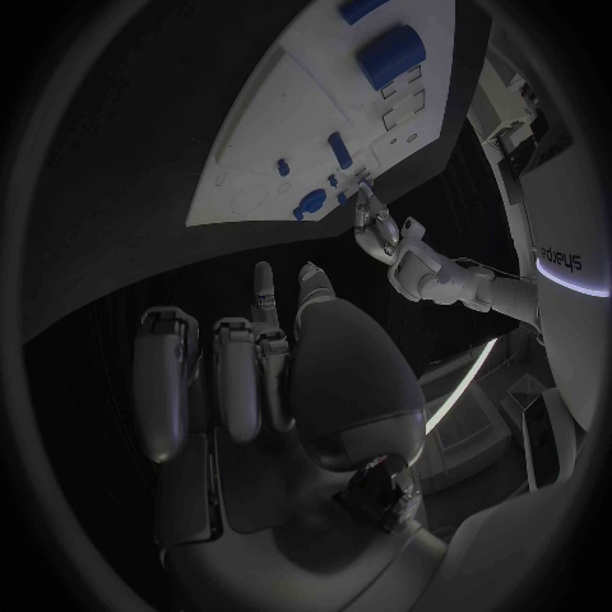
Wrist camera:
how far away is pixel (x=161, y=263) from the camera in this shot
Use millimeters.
248 mm
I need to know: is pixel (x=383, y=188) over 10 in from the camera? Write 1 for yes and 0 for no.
1
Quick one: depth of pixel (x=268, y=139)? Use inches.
5.5 in
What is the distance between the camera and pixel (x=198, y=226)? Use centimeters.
23.6 cm
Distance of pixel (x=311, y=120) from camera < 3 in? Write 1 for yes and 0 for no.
0
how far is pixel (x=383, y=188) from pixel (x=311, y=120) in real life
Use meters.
0.425 m
